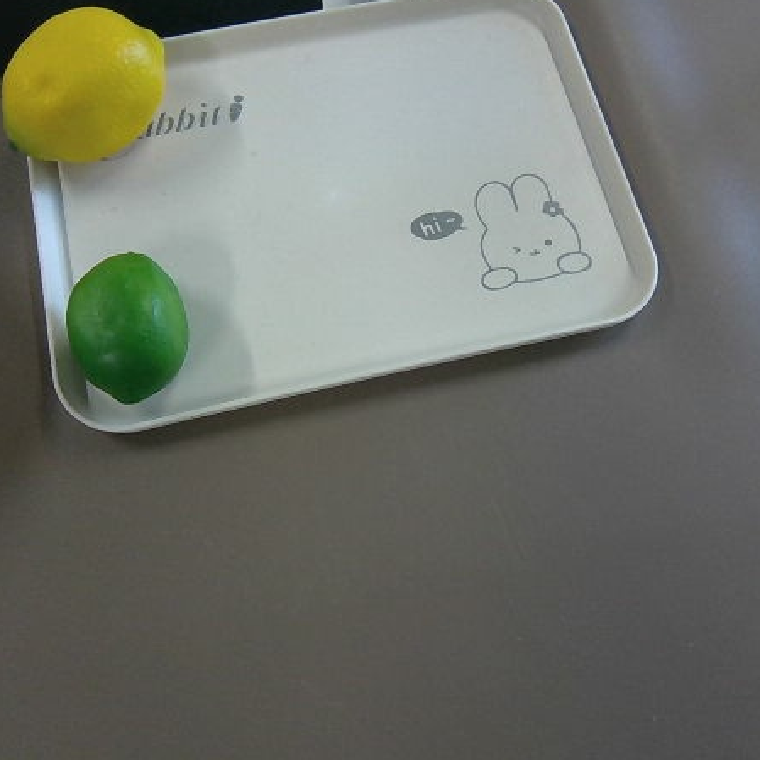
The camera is 15 inches above the table.
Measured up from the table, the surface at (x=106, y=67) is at 2 inches.
